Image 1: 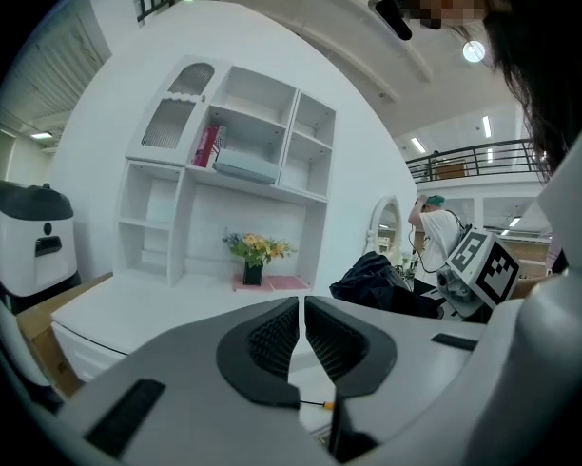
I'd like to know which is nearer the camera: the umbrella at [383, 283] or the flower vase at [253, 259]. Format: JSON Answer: {"answer": "umbrella"}
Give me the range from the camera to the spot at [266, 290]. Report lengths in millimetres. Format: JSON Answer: {"answer_mm": 688}
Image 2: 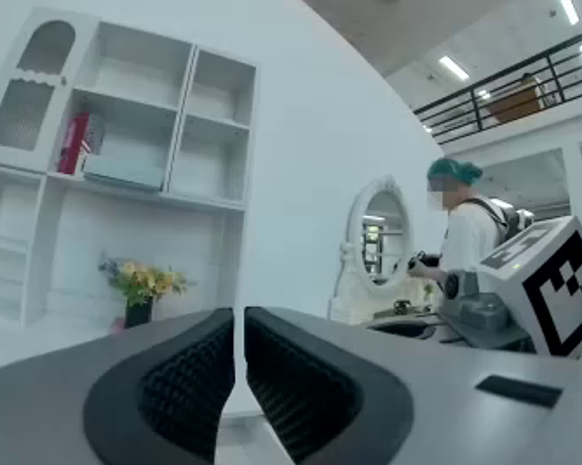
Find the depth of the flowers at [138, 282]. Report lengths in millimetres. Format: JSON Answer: {"answer_mm": 747}
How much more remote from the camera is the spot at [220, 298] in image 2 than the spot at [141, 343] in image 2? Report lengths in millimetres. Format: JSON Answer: {"answer_mm": 989}
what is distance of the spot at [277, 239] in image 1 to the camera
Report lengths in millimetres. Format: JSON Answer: {"answer_mm": 912}
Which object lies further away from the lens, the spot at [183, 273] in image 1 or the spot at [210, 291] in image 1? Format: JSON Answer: {"answer": "spot at [183, 273] in image 1"}
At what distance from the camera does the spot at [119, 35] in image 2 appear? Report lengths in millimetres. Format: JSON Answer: {"answer_mm": 714}
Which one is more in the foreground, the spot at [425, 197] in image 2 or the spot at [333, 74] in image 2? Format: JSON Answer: {"answer": "spot at [333, 74] in image 2"}
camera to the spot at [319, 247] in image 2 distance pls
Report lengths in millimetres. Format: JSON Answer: {"answer_mm": 1449}
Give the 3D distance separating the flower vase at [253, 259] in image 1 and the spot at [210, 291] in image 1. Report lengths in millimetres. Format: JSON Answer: {"answer_mm": 244}
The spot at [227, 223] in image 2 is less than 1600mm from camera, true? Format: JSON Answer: {"answer": true}
